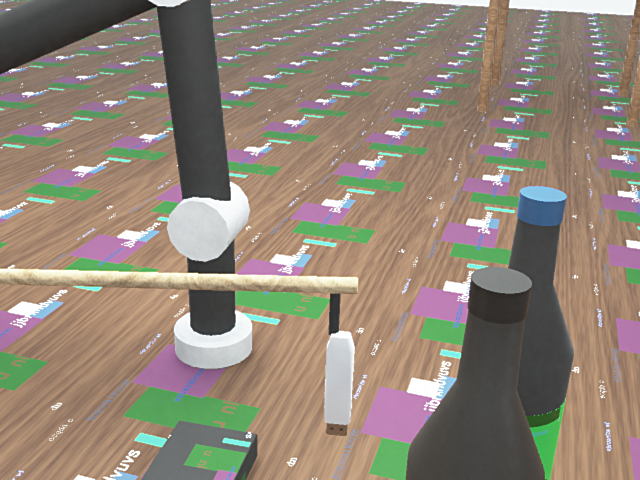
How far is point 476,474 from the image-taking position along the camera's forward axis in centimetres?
38.4

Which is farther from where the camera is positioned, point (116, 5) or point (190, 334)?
point (190, 334)

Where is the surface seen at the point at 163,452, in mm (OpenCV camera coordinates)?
(-139, 188, 658)

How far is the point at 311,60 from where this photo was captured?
2.638m

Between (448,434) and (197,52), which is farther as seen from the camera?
(197,52)

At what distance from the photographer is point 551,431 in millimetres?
533

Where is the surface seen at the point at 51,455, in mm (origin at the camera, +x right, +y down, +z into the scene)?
(-249, 200, 689)

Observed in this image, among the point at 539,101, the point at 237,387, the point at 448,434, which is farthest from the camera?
the point at 539,101

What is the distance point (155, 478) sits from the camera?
627 mm

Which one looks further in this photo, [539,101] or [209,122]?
[539,101]

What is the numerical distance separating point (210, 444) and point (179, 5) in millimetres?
404

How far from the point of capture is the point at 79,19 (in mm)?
705

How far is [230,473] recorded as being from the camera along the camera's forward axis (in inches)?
25.02

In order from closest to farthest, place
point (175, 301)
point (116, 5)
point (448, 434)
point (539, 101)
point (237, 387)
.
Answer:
point (448, 434) < point (116, 5) < point (237, 387) < point (175, 301) < point (539, 101)

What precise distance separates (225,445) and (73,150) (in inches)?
41.95

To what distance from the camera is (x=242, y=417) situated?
75.0 cm

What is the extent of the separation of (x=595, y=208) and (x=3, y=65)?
1.014 m

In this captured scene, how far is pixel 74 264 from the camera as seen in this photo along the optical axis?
1063mm

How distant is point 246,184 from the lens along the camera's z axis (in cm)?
140.1

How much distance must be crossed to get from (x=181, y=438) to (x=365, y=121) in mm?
1303

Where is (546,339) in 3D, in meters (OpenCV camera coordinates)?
(0.154, 0.068, 0.506)

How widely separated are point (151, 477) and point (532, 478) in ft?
1.163

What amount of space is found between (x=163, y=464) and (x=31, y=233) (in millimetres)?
638
